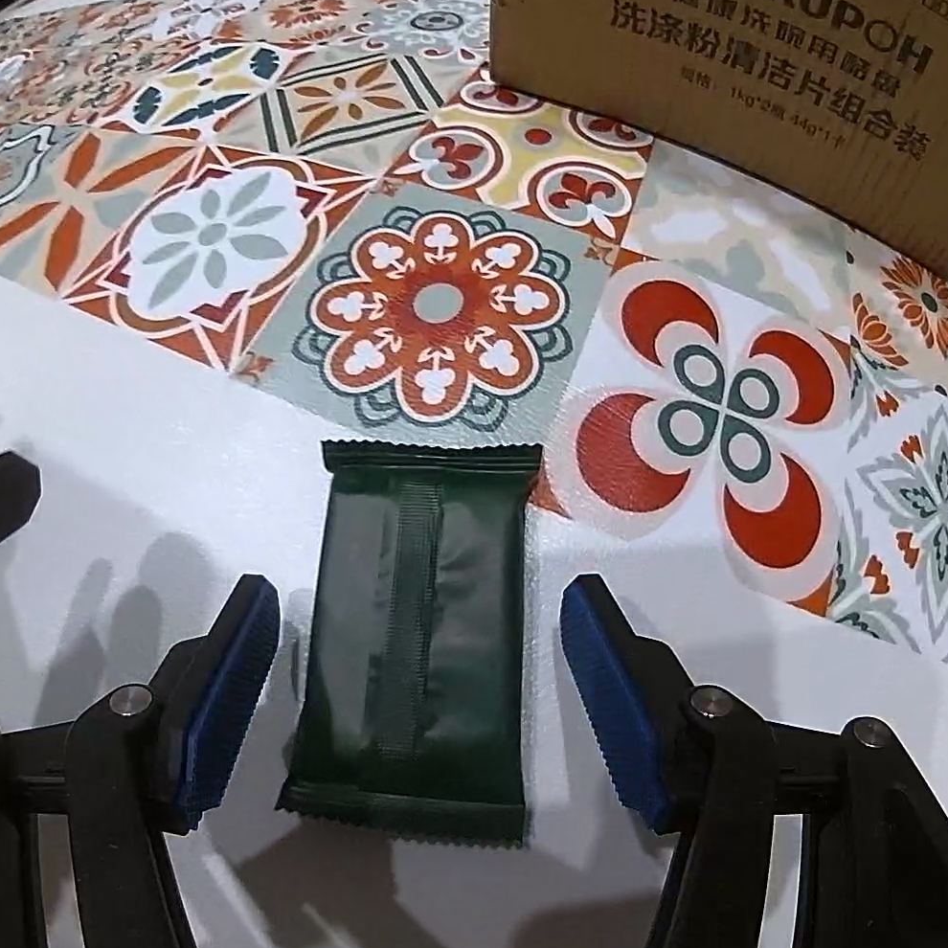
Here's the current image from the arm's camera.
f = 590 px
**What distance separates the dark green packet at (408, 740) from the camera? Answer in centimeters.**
11.2 cm

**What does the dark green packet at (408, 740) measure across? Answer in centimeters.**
4.7 cm

